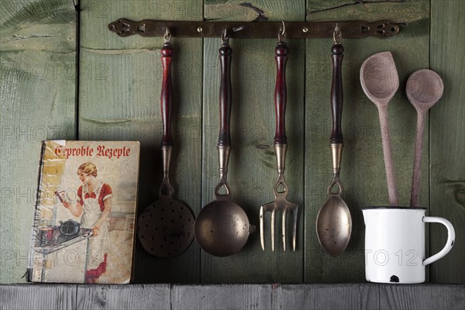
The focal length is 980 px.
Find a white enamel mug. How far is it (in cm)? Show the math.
Pixel: (399, 243)
Endpoints: (365, 268), (438, 217)
Size in the image = √((438 − 365)² + (268 − 217)²) = 89 px
True size ≈ 11.1 cm
Depth = focal length × true size ÷ size in the image = 980 × 11.1 ÷ 89 = 122.2 cm
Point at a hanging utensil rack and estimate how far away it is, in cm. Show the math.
Pixel: (254, 30)
Endpoints: (108, 25), (405, 23)
Size in the image = √((405 − 108)² + (25 − 23)²) = 297 px
True size ≈ 40.0 cm
Depth = focal length × true size ÷ size in the image = 980 × 40.0 ÷ 297 = 132.0 cm
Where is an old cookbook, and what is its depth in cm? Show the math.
Pixel: (85, 213)
Endpoints: (73, 281), (96, 142)
Size in the image = √((96 − 73)² + (281 − 142)²) = 141 px
True size ≈ 18.2 cm
Depth = focal length × true size ÷ size in the image = 980 × 18.2 ÷ 141 = 126.5 cm
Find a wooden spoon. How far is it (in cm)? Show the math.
Pixel: (380, 95)
Endpoints: (376, 53), (393, 205)
Size in the image = √((393 − 376)² + (205 − 53)²) = 153 px
True size ≈ 20.3 cm
Depth = focal length × true size ÷ size in the image = 980 × 20.3 ÷ 153 = 130.0 cm
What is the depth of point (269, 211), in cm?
130.1
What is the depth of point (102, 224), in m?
1.261
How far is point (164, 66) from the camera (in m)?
1.309
